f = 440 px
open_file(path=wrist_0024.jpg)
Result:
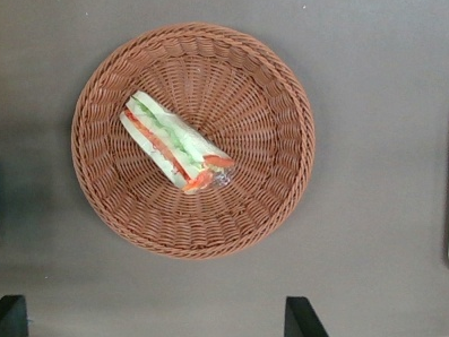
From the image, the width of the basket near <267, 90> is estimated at 292 mm.
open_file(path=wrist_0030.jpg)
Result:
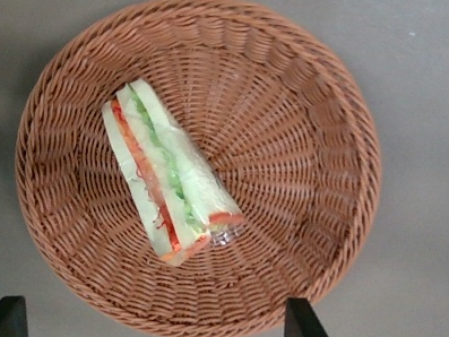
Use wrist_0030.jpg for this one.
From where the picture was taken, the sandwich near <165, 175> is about 305 mm away.
